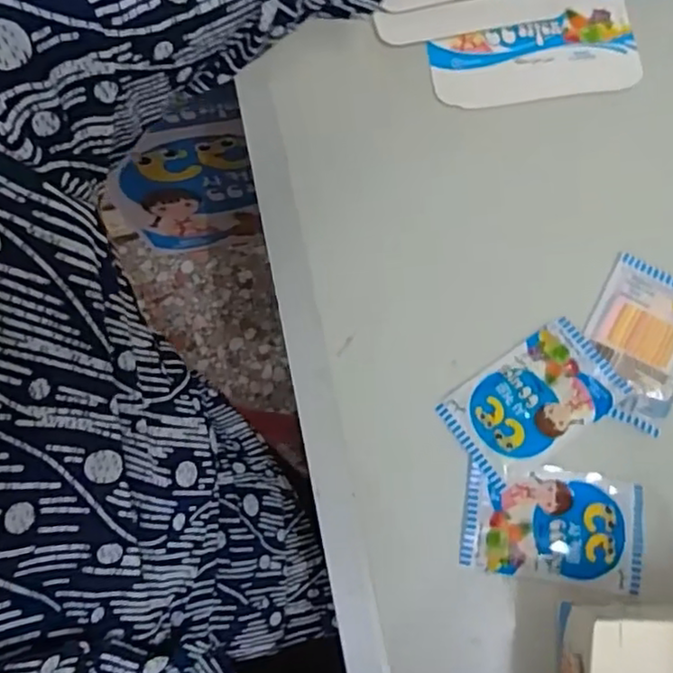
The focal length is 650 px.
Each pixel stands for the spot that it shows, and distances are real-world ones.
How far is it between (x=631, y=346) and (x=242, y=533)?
11.07 inches

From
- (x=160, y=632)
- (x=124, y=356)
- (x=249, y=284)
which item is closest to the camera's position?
(x=124, y=356)

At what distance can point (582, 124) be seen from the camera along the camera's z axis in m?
0.450

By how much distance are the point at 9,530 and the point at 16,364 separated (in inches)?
2.47

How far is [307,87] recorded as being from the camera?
46.0 centimetres

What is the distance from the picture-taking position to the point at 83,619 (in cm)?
28.4

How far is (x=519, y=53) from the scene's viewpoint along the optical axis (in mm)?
467

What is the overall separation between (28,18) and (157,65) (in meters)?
0.067

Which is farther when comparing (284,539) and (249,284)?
(249,284)

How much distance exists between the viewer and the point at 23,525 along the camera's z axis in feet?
0.821

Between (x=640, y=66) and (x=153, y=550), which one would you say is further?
(x=640, y=66)

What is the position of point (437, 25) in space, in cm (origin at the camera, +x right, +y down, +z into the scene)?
(7.3, -22.6, 46.9)

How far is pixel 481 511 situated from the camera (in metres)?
0.390

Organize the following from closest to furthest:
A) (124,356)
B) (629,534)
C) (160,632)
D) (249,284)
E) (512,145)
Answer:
1. (124,356)
2. (160,632)
3. (629,534)
4. (512,145)
5. (249,284)

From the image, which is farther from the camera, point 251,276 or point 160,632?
point 251,276

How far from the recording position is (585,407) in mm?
398

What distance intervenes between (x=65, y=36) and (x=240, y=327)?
0.877 metres

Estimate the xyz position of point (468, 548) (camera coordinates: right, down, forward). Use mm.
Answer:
(79, 127, 388)

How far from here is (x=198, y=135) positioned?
0.797 meters

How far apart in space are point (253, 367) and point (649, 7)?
76.2 cm

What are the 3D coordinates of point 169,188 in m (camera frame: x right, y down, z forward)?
(-0.235, -0.209, 0.908)

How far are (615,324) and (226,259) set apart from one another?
2.651 feet

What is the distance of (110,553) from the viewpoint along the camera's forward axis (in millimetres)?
290
